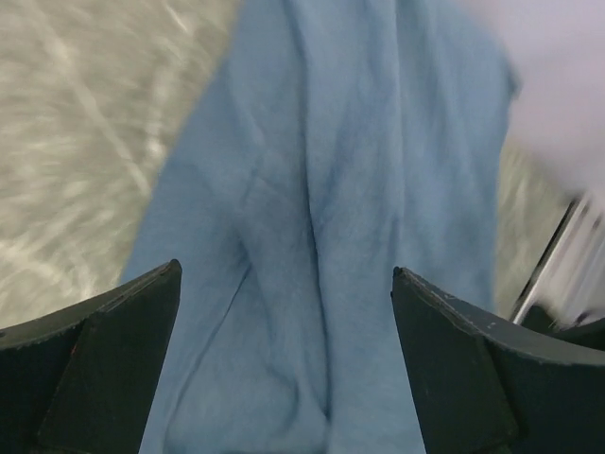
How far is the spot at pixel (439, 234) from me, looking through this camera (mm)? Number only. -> 454
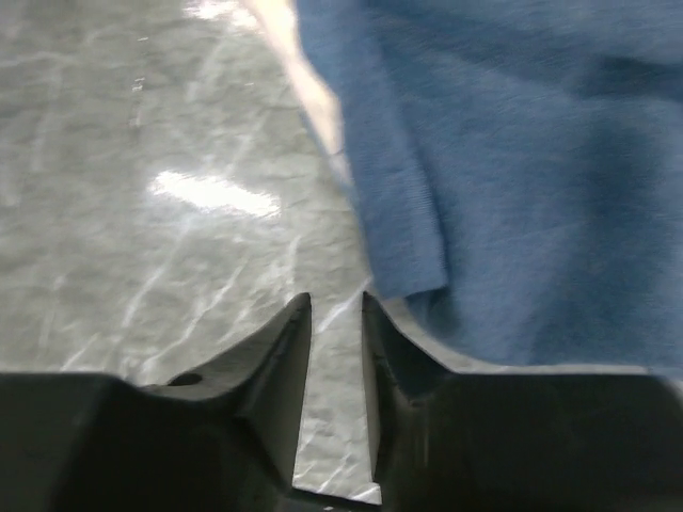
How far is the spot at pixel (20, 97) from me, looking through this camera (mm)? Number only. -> 174
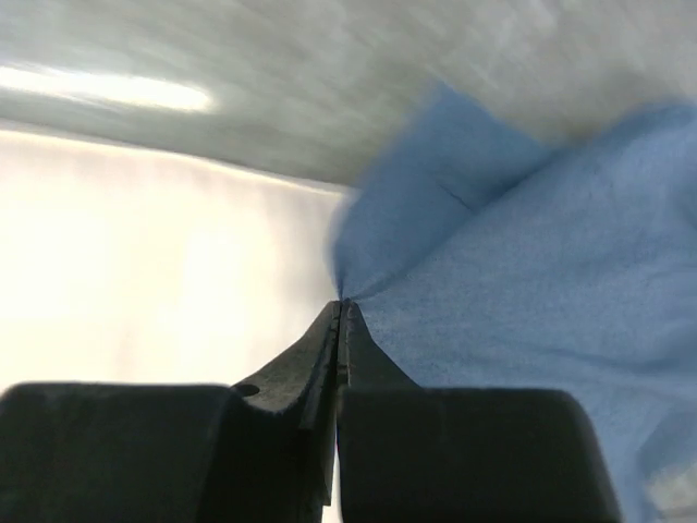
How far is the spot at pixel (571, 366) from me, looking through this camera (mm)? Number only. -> 281
